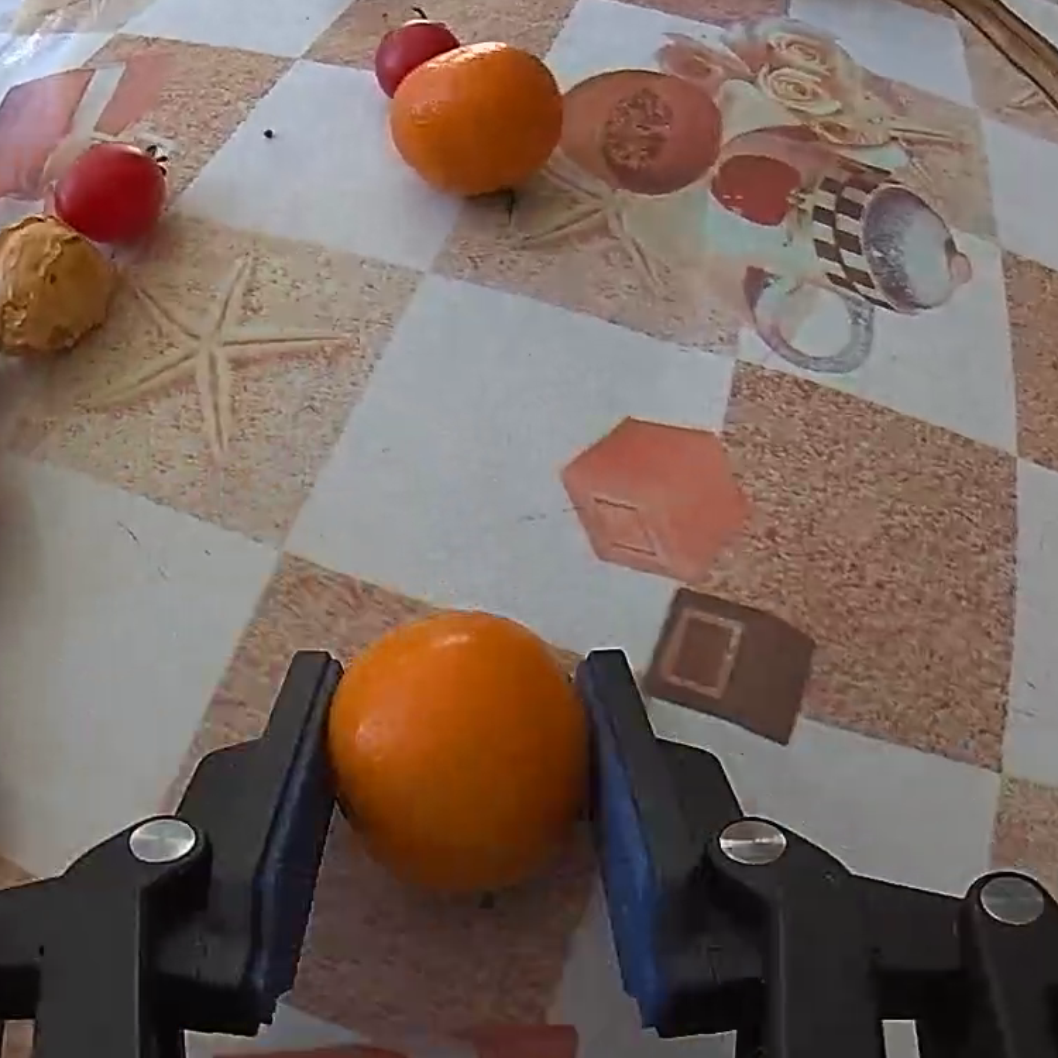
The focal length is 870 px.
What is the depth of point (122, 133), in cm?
19.9
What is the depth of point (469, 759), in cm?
9.2
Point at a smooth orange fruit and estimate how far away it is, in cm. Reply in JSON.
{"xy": [453, 734], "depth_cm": 9.3}
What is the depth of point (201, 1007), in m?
0.065
